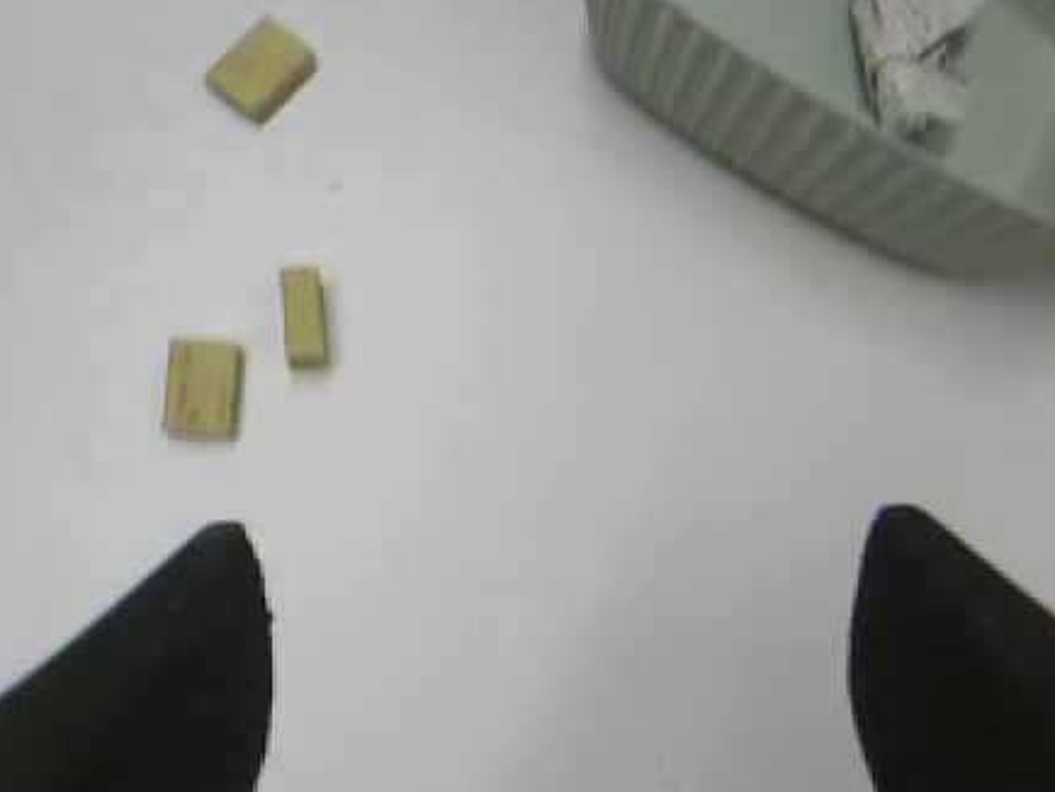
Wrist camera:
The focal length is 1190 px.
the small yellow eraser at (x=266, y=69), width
roughly 3.2 cm

